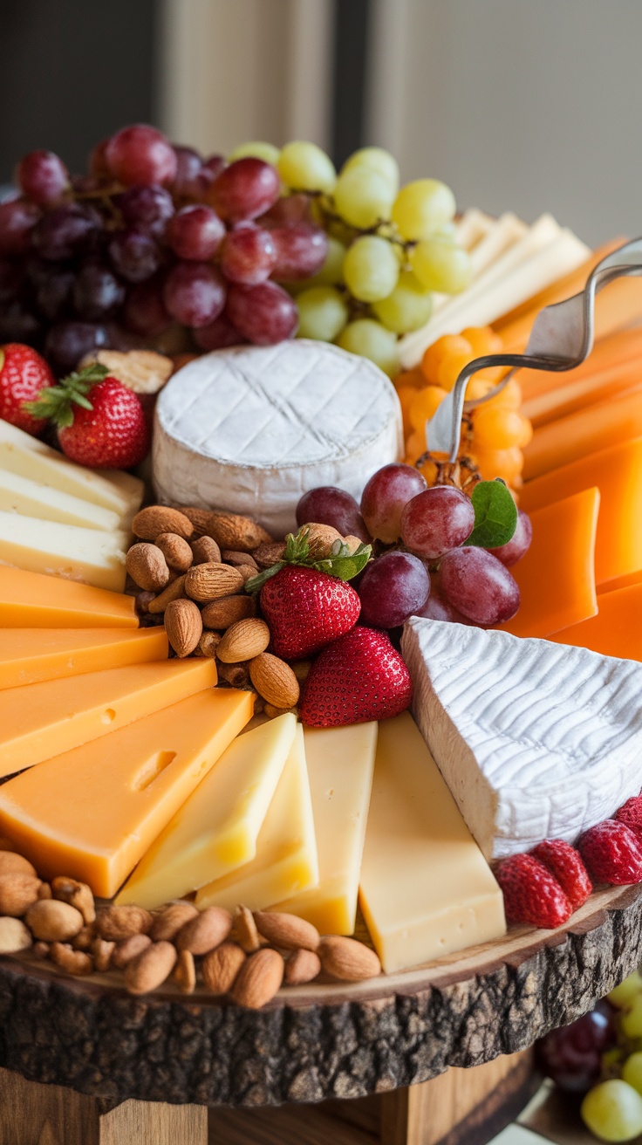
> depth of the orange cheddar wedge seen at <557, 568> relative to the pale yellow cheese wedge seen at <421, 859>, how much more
97 millimeters
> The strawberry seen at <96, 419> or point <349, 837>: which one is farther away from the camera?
The strawberry seen at <96, 419>
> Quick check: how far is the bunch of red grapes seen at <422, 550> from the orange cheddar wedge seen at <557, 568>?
60 millimeters
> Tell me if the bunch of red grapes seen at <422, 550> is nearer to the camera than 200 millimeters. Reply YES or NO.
NO
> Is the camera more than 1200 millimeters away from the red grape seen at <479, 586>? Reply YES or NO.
NO
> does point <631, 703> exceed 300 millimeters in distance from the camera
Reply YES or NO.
YES
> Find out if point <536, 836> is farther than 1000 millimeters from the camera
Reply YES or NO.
NO
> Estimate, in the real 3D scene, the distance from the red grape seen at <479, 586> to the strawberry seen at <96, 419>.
175 millimeters
